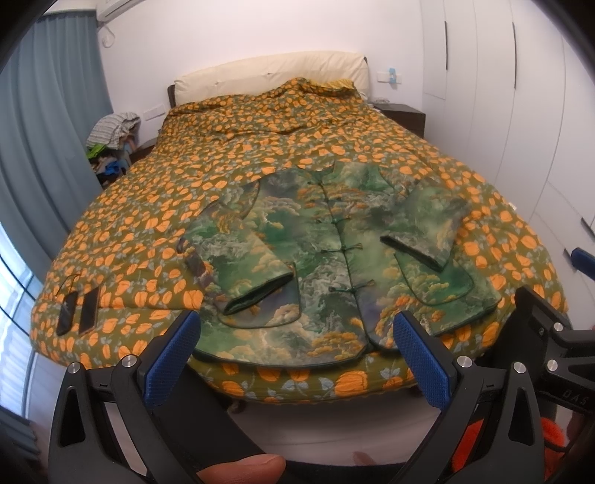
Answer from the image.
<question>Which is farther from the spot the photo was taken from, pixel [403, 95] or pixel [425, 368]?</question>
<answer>pixel [403, 95]</answer>
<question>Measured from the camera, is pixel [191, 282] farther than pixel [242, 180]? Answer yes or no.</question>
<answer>no</answer>
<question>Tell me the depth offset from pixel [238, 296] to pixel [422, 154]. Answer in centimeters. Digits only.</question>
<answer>41.9</answer>
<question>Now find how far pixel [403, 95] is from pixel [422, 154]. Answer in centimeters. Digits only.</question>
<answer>155.1</answer>
